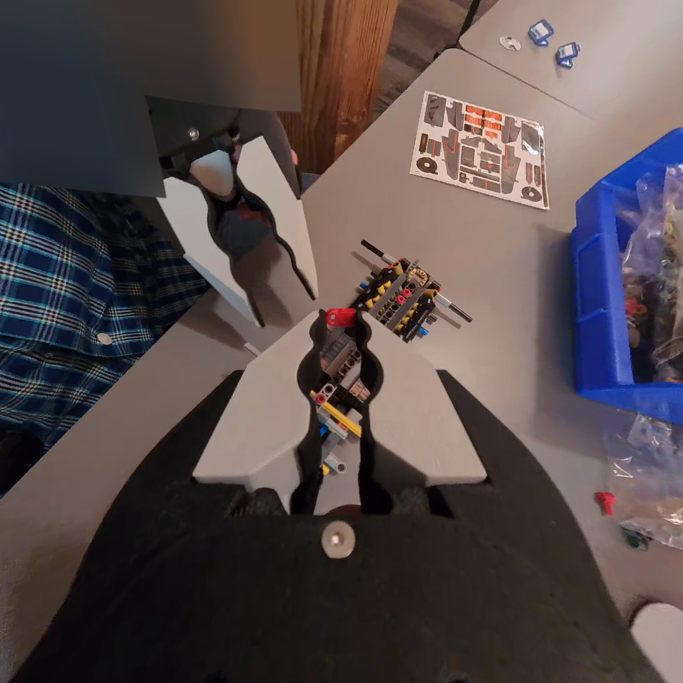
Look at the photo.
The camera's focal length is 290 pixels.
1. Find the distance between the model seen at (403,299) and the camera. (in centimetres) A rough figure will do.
22 centimeters.
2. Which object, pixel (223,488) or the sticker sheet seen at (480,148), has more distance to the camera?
The sticker sheet seen at (480,148).
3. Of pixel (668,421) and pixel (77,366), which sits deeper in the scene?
Pixel (668,421).
